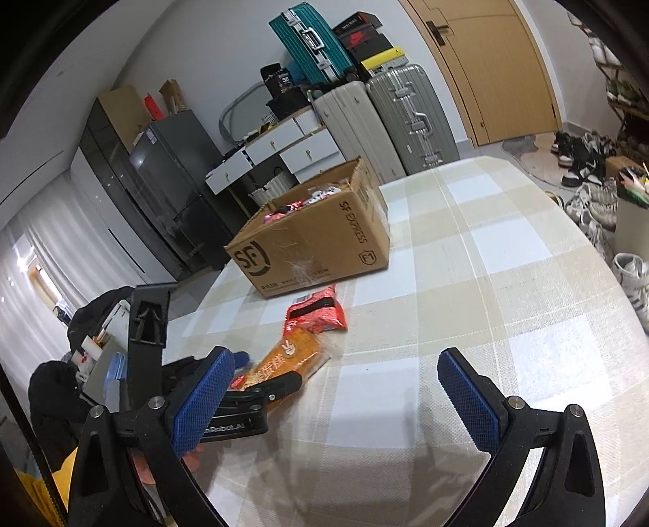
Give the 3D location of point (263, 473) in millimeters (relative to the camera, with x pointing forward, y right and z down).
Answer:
(172, -66, 177)

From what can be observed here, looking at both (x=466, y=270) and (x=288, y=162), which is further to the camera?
(x=288, y=162)

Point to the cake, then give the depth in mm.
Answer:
(288,358), 234 mm

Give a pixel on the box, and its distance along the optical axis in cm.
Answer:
(312, 247), 29.8 cm

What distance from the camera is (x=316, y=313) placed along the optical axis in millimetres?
270

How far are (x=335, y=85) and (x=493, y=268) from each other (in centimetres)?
157.1

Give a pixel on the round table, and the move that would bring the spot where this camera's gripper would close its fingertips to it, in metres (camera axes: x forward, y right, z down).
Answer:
(506,259), offset (0.090, 0.180, -0.059)

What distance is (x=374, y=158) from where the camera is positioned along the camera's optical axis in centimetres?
146.5

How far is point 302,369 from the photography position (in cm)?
22.8

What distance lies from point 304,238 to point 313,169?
1.51m

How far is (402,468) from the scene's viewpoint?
136 millimetres

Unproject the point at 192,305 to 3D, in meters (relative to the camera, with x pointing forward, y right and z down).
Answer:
(2.119, -1.392, 0.234)

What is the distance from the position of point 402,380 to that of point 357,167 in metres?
0.26

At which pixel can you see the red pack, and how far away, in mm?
(319, 310), 272 mm

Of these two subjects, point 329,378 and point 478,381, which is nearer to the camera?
point 478,381

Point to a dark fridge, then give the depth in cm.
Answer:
(170,190), 186.0 cm

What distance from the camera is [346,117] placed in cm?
129.4

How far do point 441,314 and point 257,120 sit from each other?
7.451 ft

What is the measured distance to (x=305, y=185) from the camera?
41.9 cm

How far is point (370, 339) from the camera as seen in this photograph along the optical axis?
239 millimetres

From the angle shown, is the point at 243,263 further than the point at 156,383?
Yes

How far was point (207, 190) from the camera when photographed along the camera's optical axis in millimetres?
1887
